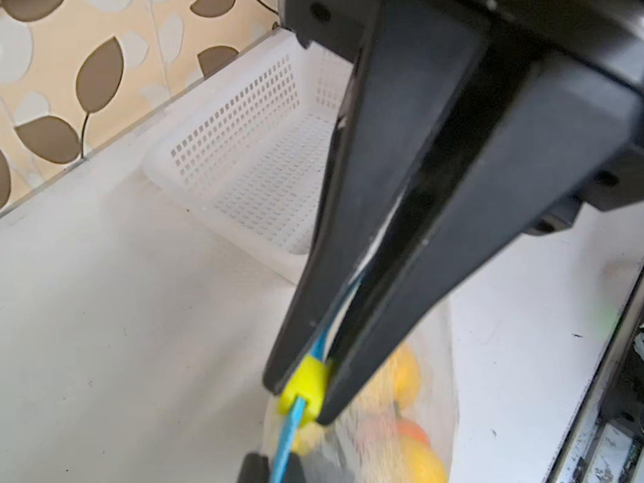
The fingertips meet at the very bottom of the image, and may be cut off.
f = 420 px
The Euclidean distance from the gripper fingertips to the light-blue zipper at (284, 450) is 0.014 m.
